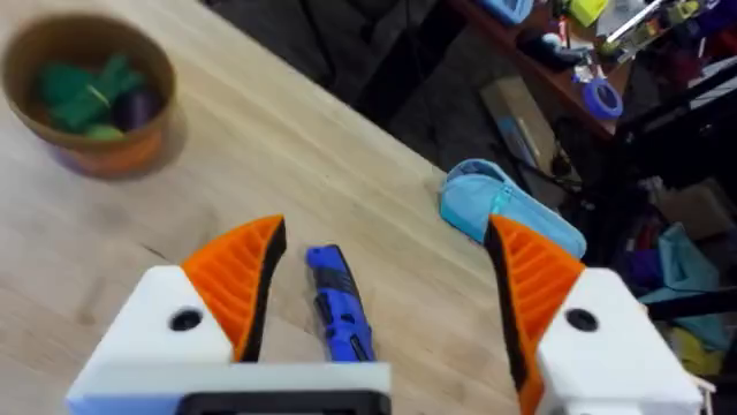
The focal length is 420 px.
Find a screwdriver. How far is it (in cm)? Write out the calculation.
Position in the image: (337, 306)
Edge pixels: (316, 310), (360, 299)
Span in pixels = sqrt((360 - 316)^2 + (310 - 299)^2) = 45 px
True span ≈ 5.3 cm
Distance = focal length * true span / span in pixels = 420 * 5.3 / 45 = 49.5 cm
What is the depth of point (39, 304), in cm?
40.2
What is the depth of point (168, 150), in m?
0.51
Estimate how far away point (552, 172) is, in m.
1.86
